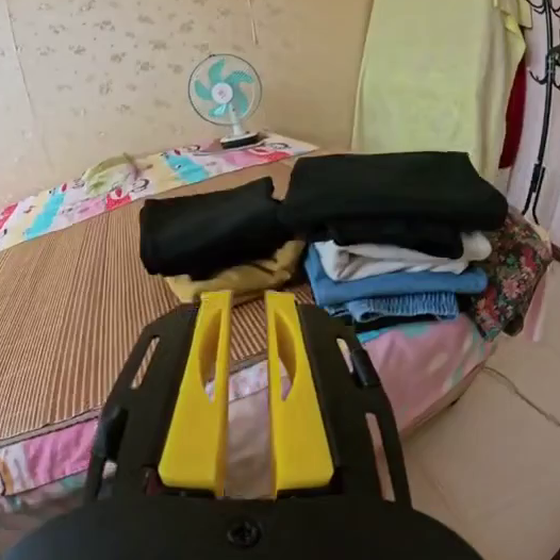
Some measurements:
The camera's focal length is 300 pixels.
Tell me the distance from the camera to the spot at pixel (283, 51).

1.5 m

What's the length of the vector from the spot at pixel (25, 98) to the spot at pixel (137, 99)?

0.6 m

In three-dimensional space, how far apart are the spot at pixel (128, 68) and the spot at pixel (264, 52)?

0.8 m

